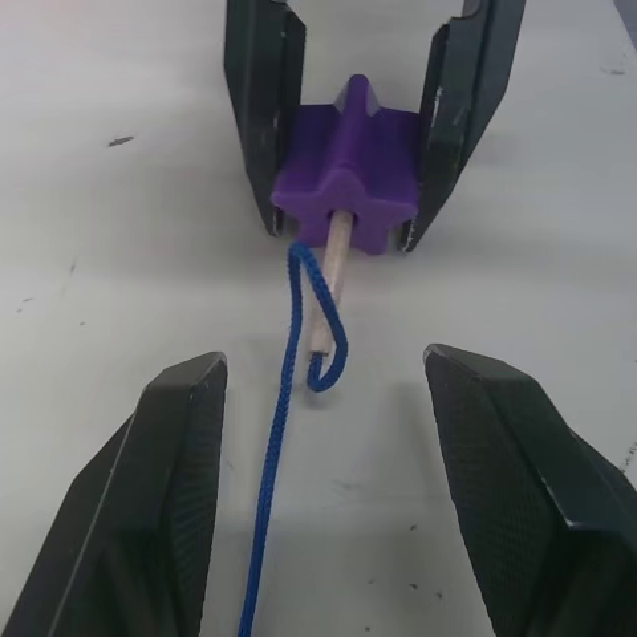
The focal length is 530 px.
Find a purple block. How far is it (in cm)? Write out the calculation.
Pixel: (352, 158)
Opposite edges: (287, 154), (417, 171)
Size in pixels = sqrt((417 - 287)^2 + (171 - 154)^2) = 131 px
Physical size ≈ 3.0 cm
Depth = focal length * physical size / size in pixels = 530 * 3.0 / 131 = 12.1 cm
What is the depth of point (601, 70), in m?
0.169
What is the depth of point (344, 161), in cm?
11.2
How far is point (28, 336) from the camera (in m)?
0.124
